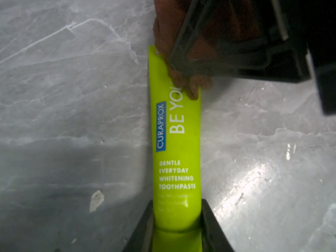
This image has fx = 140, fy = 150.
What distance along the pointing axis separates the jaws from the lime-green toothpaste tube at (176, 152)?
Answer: 0.9 cm forward.
